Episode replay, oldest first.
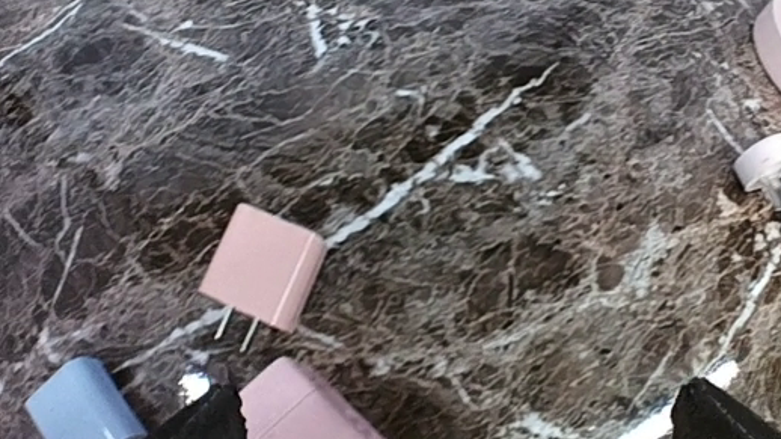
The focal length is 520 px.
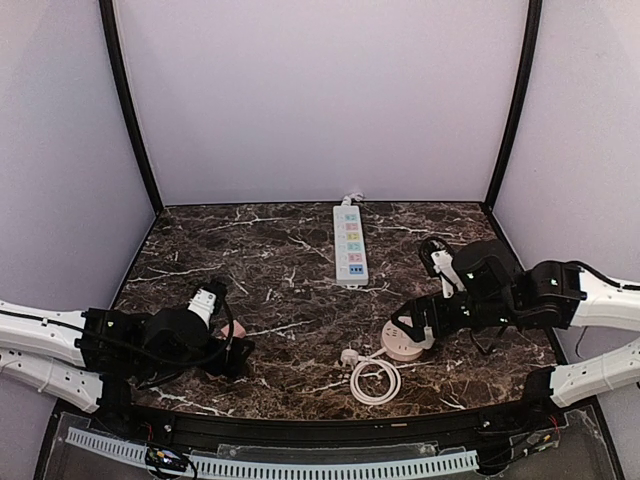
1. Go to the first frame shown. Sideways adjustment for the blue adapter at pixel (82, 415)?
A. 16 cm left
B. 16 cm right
A
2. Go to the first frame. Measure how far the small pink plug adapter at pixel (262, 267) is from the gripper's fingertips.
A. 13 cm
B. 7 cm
A
